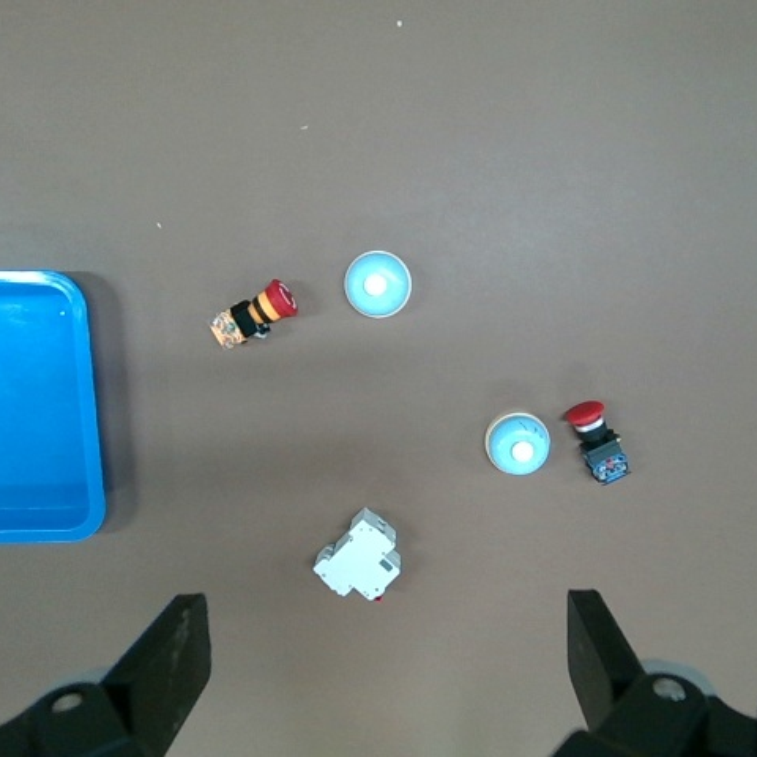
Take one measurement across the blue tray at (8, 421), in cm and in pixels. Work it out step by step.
Actual span ≈ 25.9 cm
Opposite edges: (12, 272), (12, 541)
Span in the image = 541 − 272 = 269 px
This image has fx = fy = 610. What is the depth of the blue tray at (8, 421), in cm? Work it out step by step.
Distance from the camera = focal length × actual span ÷ span in the image = 610 × 25.9 ÷ 269 = 58.7 cm
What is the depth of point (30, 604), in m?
0.636
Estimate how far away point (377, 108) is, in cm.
56.9
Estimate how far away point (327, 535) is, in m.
0.632
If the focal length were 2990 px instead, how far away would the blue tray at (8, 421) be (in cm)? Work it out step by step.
Distance from the camera = focal length × actual span ÷ span in the image = 2990 × 25.9 ÷ 269 = 287.9 cm
